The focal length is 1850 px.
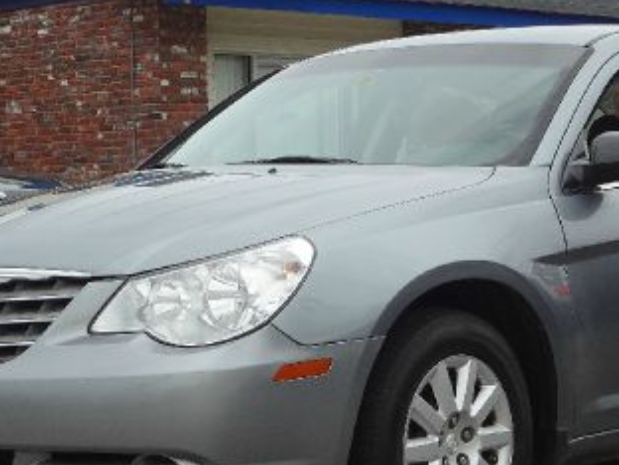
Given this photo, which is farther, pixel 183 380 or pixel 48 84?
pixel 48 84

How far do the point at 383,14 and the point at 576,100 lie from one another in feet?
44.5

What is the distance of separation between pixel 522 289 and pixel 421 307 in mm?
369

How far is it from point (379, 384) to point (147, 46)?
45.8 ft

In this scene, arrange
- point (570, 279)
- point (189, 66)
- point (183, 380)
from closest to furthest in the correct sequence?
point (183, 380) < point (570, 279) < point (189, 66)

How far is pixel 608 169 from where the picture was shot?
5.74 meters

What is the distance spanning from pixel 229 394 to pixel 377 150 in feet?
4.86

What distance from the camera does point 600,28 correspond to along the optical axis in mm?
6568

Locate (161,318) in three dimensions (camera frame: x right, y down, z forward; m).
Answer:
(-0.39, 0.23, 4.91)

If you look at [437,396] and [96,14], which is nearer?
[437,396]

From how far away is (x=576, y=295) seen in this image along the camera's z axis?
223 inches

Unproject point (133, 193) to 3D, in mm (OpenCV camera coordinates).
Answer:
(-532, -118, 5662)

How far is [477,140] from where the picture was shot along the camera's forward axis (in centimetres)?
598

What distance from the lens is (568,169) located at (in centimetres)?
581

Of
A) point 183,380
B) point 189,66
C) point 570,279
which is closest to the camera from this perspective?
point 183,380

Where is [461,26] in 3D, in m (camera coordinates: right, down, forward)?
(1.74, -2.35, 21.12)

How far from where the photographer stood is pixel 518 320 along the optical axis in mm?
5617

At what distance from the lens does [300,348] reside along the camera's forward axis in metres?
4.91

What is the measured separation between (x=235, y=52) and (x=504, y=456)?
14.4m

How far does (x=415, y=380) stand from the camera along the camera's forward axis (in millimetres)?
5168

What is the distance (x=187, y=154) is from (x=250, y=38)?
1316cm

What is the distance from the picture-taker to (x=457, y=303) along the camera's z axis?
216 inches

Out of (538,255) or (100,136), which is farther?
(100,136)
